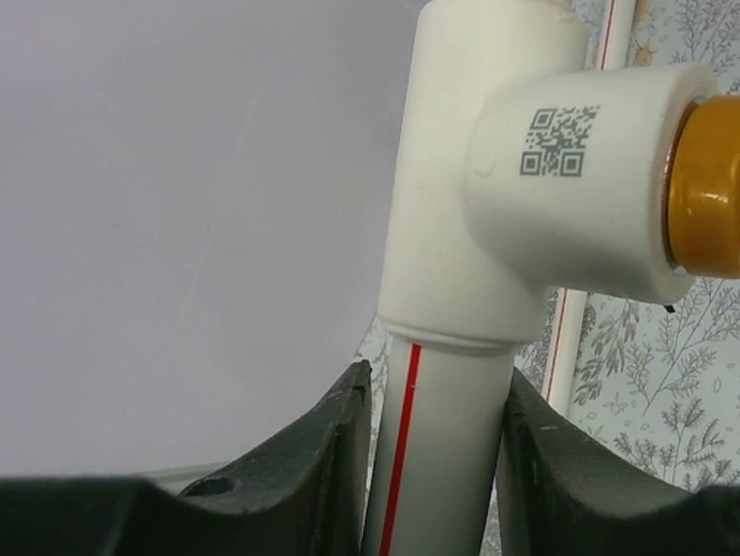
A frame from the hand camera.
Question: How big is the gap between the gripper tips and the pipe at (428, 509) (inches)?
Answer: 1.7

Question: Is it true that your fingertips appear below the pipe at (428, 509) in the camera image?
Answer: No.

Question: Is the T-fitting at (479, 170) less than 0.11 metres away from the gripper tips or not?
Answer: Yes.

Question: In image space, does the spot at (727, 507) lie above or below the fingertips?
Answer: Below.

